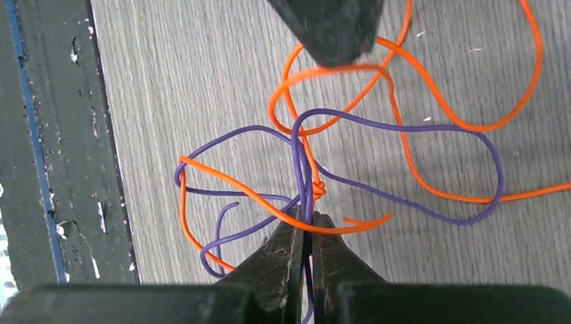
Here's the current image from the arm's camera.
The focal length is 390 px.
what's the real distance the surface at (217, 94) to the surface at (428, 267)
Roughly is fine.
=> ~13 centimetres
Work out how far the surface at (475, 144) is from the camera's viewpoint. Roughly is fine.
=> ~15 centimetres
Less than 20 centimetres from the camera: is that where the surface at (524, 225) is?
=> yes
What is the depth value of the surface at (476, 108)? Roughly is fine.
=> ~15 centimetres
From where this photo was taken, how far away is the surface at (415, 273)? Roughly is fine.
=> ~17 centimetres
How far does the camera sit from the surface at (217, 94)? Roughly is fine.
=> ~20 centimetres
How far back from the lens is the surface at (428, 267)? Roughly is fine.
=> ~16 centimetres
